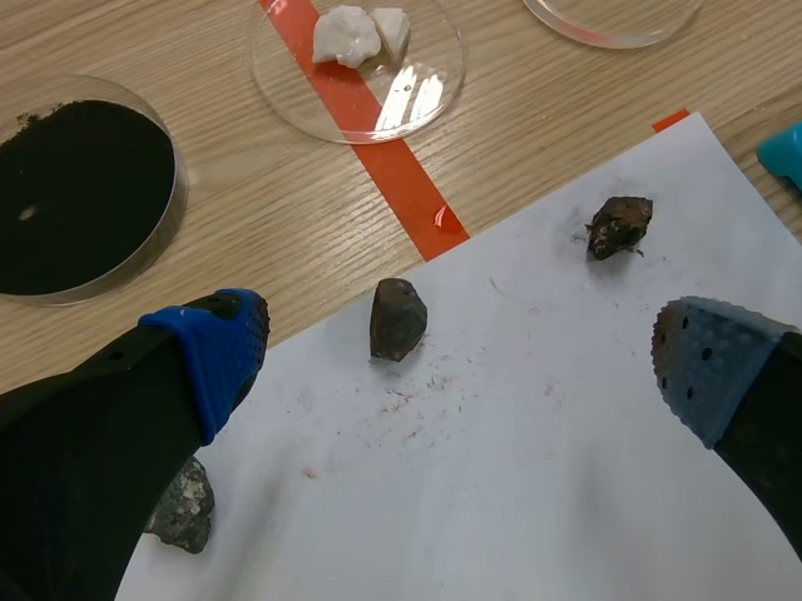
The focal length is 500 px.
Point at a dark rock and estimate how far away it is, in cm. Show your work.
Pixel: (399, 319)
Edges: (398, 278), (398, 361)
Span in the image = 361 − 278 = 83 px
Actual span ≈ 2.8 cm
Depth = focal length × actual span / span in the image = 500 × 2.8 / 83 = 16.9 cm
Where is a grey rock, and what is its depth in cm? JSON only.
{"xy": [186, 507], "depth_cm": 14.3}
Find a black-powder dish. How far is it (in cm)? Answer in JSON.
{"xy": [82, 188], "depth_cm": 18.5}
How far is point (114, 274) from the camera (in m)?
0.177
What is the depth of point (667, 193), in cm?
20.0
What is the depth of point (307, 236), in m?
0.187
